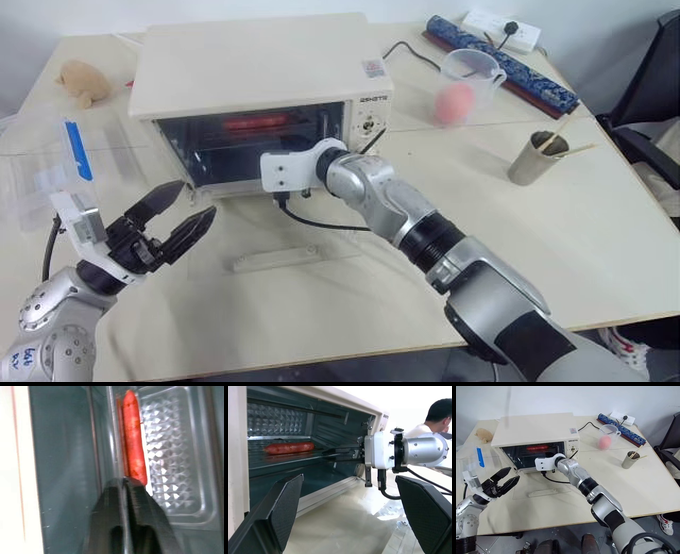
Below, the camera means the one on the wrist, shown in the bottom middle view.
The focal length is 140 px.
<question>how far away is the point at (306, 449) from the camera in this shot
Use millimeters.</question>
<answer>340 millimeters.</answer>
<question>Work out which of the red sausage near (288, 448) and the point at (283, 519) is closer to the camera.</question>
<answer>The point at (283, 519).</answer>
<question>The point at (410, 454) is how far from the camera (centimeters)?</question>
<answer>21.7 centimeters.</answer>
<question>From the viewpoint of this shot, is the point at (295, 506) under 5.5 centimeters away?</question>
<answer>No.</answer>
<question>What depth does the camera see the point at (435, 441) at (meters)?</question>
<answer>0.209 meters.</answer>
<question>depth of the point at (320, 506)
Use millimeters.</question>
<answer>254 millimeters.</answer>
